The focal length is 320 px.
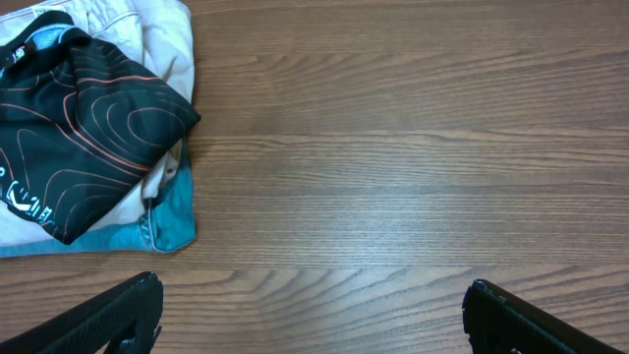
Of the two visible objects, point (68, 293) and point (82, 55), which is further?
point (68, 293)

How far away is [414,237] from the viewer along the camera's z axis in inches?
13.68

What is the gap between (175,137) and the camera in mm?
307

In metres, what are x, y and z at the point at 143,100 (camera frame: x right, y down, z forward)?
(-0.154, -0.069, 0.285)

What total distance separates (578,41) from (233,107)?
0.477 metres

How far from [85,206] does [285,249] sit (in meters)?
0.187

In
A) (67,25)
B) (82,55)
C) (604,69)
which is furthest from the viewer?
(604,69)

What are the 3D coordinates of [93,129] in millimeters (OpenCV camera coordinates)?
(-182, -40, 260)

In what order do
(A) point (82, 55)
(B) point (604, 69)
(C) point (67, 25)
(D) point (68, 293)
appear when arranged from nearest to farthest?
(A) point (82, 55), (C) point (67, 25), (D) point (68, 293), (B) point (604, 69)

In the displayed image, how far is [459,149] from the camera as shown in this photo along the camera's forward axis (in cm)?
38.2

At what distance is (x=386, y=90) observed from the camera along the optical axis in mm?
414

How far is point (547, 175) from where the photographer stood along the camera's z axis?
0.369 meters

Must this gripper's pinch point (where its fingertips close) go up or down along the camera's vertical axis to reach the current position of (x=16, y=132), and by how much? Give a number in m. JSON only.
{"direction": "up", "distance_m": 0.069}

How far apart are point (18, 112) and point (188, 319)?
0.772 ft

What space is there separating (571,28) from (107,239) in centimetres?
64.2

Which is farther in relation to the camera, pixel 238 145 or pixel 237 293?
pixel 238 145

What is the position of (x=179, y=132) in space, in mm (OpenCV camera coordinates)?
(-132, -44, 309)

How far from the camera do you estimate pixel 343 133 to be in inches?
15.50

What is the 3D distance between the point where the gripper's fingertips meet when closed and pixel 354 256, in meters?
0.256

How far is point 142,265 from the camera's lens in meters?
0.343

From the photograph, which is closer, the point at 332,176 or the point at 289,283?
the point at 289,283

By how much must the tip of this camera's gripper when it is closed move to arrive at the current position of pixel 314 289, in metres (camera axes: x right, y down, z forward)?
(0.000, 0.082, 0.236)

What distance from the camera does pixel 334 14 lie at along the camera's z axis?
46.1 centimetres

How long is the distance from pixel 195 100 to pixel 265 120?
9.9cm

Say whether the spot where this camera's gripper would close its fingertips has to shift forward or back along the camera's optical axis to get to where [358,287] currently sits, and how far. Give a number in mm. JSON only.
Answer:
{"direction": "forward", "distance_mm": 236}

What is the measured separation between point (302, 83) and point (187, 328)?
316mm

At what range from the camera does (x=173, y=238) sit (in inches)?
12.81
